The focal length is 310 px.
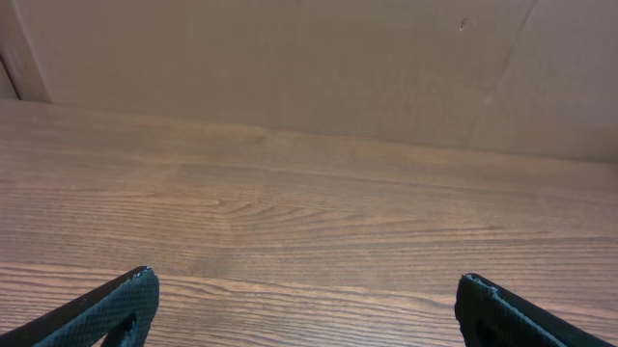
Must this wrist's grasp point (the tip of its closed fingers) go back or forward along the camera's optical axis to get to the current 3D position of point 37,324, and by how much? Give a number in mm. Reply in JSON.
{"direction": "back", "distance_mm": 36}

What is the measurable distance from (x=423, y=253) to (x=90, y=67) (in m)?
0.62

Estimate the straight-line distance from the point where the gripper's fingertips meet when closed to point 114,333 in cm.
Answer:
5.2

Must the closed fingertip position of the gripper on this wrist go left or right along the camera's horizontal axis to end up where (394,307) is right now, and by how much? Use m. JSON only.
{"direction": "right", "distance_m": 0.079}

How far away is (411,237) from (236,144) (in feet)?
1.06

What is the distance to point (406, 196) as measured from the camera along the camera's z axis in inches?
17.97

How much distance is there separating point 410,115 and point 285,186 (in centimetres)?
30.4

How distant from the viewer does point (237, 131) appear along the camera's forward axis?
0.58 metres

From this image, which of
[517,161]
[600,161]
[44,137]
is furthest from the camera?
[600,161]

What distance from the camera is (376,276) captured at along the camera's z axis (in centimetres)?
31.9

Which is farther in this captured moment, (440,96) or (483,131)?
(483,131)

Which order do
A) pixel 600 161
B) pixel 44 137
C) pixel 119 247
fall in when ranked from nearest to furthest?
pixel 119 247 < pixel 44 137 < pixel 600 161

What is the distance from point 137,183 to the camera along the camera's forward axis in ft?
1.33

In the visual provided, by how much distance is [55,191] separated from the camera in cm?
37.4

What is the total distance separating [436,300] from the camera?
302 millimetres

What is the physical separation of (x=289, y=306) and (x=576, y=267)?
1.130ft

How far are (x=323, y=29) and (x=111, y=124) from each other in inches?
15.77

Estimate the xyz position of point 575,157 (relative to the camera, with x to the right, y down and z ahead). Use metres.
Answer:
(0.562, -0.036, 0.656)

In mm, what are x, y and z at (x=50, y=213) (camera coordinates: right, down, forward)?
(-285, 43, 341)

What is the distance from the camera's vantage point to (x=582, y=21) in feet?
1.66

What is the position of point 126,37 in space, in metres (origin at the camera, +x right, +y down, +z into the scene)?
(-0.305, -0.229, 0.517)

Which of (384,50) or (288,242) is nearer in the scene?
(288,242)

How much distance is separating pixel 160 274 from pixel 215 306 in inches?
2.56

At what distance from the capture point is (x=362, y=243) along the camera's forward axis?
0.36 m

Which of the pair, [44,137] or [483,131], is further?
[483,131]

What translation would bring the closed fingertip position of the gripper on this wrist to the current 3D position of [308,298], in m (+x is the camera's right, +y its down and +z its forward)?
(-0.001, 0.080, 0.193)

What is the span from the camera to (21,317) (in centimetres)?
24.1
